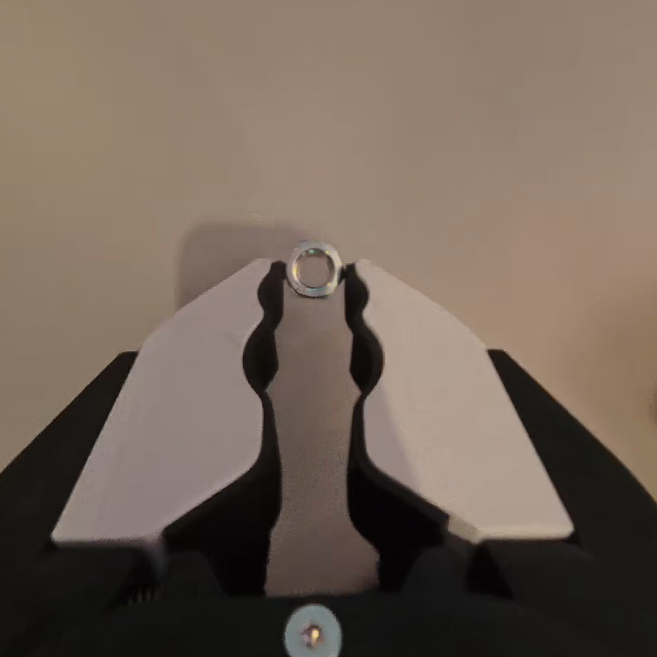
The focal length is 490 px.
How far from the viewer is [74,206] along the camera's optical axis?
168 mm

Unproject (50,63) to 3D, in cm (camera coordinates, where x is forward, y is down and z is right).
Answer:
(17.0, -9.8, -10.2)

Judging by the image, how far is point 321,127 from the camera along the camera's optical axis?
0.600ft

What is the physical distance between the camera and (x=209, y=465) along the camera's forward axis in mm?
74

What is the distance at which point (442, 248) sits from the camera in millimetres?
187

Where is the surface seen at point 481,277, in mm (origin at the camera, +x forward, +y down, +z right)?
(189, -21, 58)

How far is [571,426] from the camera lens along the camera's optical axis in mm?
82

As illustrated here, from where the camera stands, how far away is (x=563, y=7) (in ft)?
0.66

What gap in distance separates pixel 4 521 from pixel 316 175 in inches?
5.81

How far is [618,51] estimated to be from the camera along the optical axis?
0.20 metres

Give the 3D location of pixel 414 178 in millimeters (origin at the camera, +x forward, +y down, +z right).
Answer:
(187, -60, 32)

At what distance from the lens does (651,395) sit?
196mm

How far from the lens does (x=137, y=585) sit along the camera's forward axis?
0.208 feet
